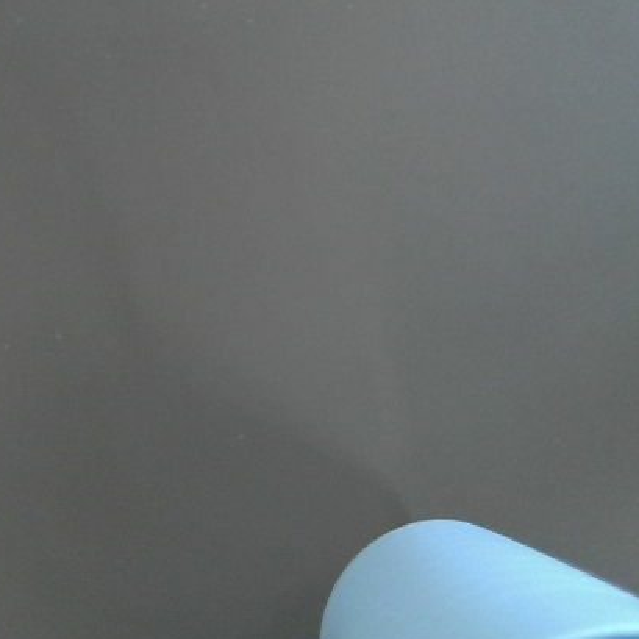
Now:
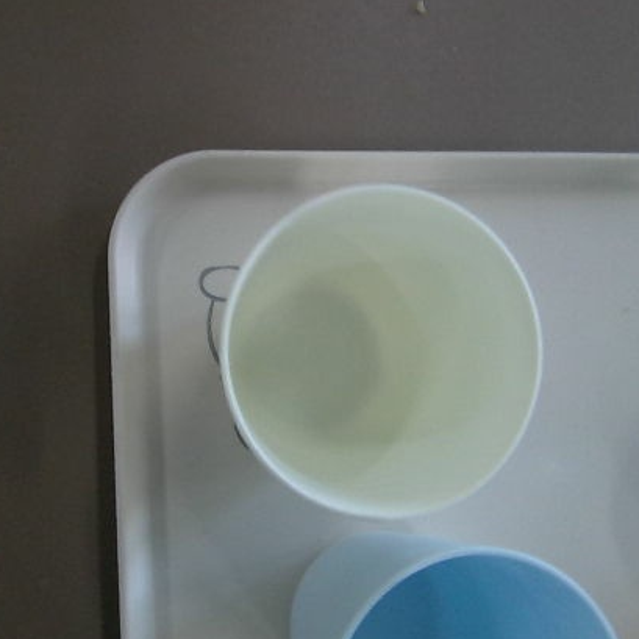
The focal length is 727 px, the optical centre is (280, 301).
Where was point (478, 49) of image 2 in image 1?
out of view
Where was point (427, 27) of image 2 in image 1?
out of view
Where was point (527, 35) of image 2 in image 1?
out of view
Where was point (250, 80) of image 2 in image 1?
out of view
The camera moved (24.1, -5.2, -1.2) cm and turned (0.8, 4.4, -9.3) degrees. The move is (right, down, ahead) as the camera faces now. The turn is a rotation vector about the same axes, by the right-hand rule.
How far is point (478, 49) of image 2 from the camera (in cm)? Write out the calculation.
Match in image 1: out of view, so can't triangulate
Depth ≈ 29.8 cm
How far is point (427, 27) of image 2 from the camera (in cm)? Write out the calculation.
Match in image 1: out of view, so can't triangulate
Depth ≈ 29.5 cm
